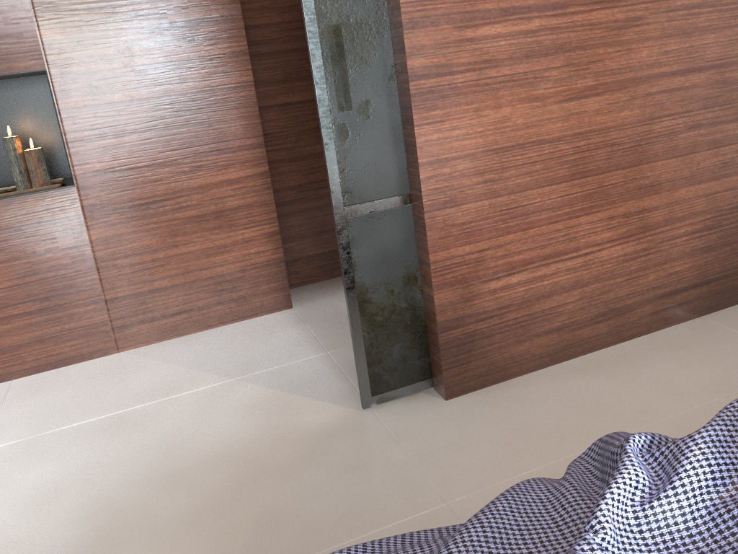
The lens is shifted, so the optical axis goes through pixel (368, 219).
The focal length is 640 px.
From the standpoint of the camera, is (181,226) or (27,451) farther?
(181,226)

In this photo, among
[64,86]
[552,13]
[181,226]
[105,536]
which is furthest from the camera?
[181,226]

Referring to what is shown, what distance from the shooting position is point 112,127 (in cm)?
279

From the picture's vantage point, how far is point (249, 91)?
2965 millimetres

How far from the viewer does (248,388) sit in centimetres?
246

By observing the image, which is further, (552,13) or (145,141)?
(145,141)

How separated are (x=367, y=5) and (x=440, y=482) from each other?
1406mm

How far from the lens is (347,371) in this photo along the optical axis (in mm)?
2482

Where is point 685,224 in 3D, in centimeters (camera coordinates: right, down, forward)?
(120, 2, 242)

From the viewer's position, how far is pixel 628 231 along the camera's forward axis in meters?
2.33

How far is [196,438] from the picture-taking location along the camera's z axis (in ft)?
7.09

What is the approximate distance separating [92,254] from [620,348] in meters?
2.25

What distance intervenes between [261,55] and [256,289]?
3.89 ft

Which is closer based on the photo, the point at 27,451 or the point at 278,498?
the point at 278,498

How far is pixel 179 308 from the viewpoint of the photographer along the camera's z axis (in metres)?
3.03

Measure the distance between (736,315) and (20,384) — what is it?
3.00 metres

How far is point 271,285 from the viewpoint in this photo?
10.4 ft

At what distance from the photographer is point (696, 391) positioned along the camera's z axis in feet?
6.67

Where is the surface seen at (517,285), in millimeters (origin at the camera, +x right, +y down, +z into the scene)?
(514, 225, 2198)

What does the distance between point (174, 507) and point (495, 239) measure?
4.19 feet

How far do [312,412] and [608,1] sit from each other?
67.7 inches

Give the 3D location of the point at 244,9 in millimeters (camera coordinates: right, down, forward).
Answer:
(-620, -1049, 3176)

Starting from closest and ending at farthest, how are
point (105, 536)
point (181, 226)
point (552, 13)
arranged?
point (105, 536) → point (552, 13) → point (181, 226)
